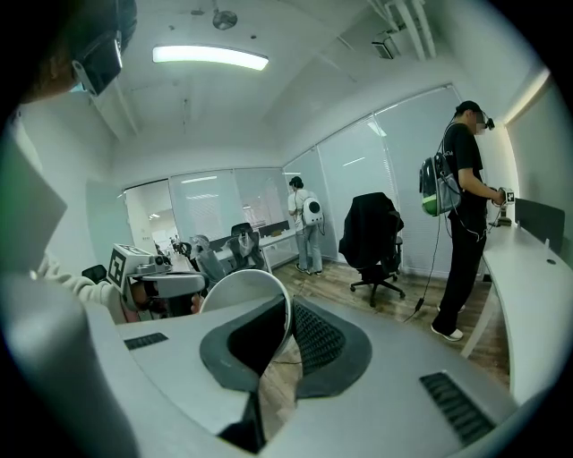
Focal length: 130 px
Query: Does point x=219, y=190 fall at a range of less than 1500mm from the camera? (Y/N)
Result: N
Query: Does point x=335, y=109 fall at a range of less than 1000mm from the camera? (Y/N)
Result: N
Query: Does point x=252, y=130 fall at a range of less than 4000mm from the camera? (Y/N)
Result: Y
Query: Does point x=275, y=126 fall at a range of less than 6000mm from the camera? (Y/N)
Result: Y
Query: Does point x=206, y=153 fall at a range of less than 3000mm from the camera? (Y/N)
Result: Y
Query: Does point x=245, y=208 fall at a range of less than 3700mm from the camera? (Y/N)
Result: Y
